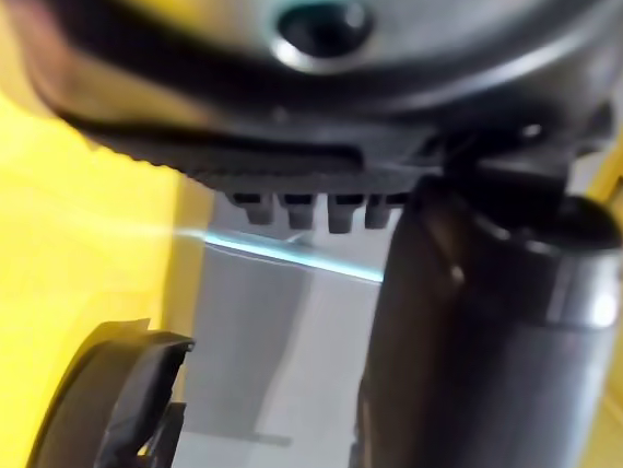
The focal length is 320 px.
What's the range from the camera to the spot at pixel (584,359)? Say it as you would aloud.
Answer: four centimetres
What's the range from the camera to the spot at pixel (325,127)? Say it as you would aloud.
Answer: five centimetres
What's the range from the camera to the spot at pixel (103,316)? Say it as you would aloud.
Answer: twenty-seven centimetres
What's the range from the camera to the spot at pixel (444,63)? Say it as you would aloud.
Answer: four centimetres
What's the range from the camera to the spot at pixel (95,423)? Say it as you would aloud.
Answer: twenty centimetres
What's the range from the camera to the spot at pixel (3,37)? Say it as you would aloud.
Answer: thirteen centimetres
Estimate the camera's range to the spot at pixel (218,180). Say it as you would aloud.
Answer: seven centimetres
